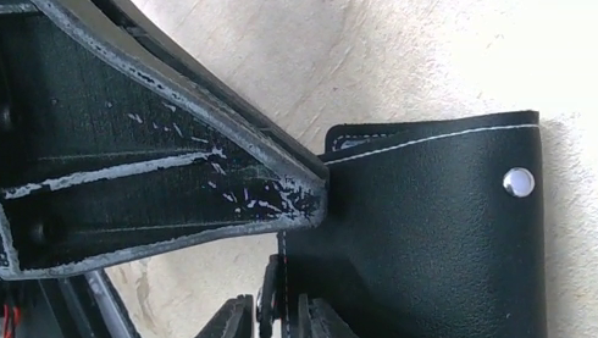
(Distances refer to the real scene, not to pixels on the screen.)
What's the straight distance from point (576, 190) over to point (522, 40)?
3.9 centimetres
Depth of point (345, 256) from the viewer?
14.7 centimetres
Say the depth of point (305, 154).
14.8 centimetres
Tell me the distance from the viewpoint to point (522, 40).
13.5 centimetres
